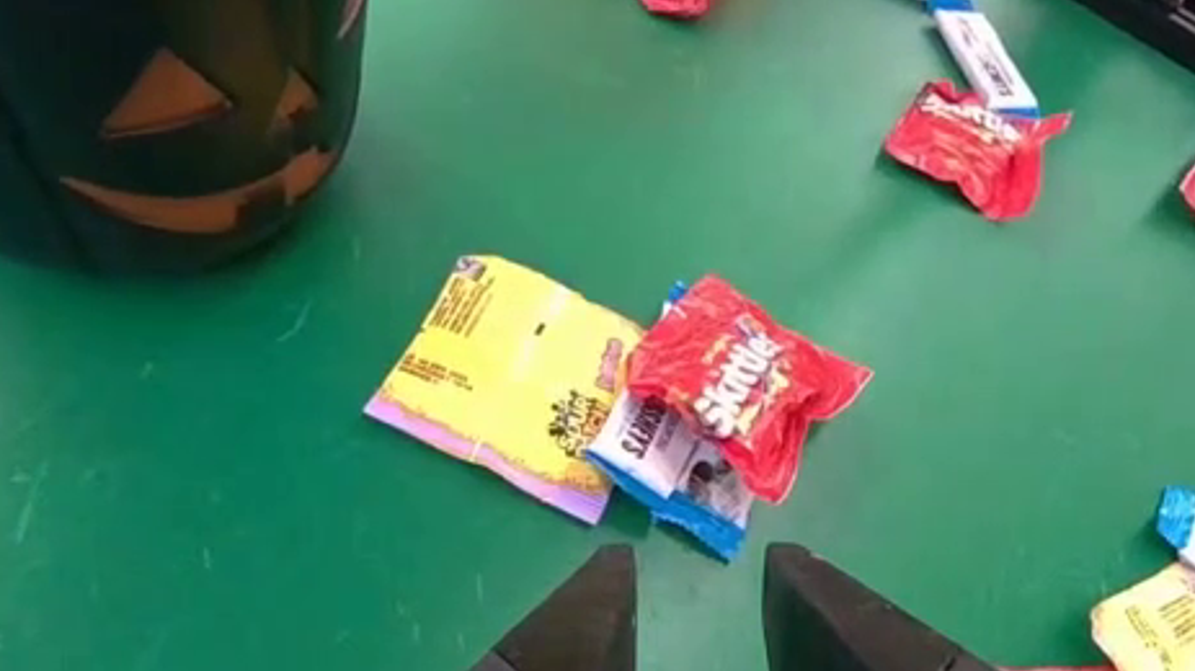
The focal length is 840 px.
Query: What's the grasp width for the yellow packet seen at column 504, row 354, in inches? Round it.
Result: 3 inches, roughly.
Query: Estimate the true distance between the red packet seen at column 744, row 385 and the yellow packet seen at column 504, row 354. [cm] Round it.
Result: I'd say 8 centimetres.
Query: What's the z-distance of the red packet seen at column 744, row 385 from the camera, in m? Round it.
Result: Somewhere near 0.28 metres.
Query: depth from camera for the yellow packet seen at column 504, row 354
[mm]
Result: Around 284 millimetres.
